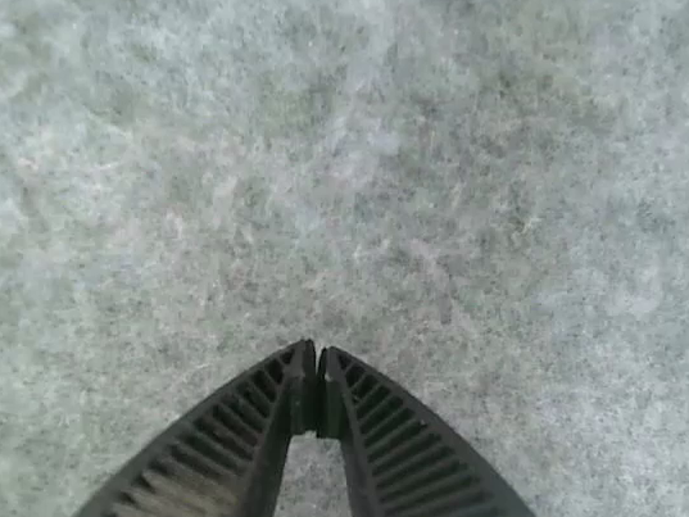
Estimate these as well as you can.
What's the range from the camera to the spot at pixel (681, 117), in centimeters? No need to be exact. 16 cm
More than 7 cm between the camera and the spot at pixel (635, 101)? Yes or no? yes
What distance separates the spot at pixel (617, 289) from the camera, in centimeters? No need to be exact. 15 cm
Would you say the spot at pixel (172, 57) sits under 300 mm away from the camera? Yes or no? yes
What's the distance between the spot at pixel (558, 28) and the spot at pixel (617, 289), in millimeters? 69 mm
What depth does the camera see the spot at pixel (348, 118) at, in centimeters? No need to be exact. 14 cm
